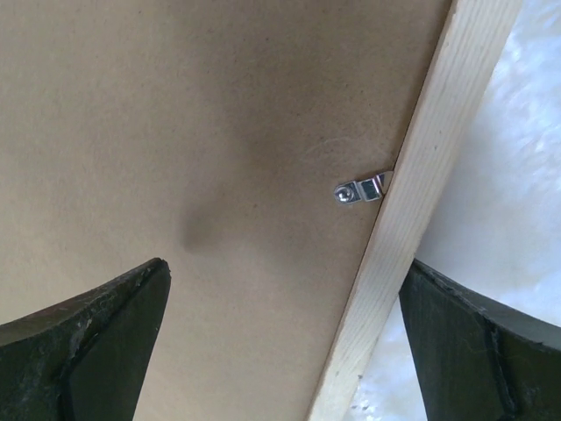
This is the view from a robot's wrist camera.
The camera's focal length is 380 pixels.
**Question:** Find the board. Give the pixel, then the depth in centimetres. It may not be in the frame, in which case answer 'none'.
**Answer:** (138, 132), 15 cm

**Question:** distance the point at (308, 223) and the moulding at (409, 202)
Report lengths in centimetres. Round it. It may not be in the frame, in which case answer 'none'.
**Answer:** 4 cm.

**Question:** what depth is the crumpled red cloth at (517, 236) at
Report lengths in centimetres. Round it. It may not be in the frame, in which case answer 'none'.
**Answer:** none

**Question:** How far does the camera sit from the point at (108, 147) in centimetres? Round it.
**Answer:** 16 cm.

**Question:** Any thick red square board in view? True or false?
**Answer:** False.

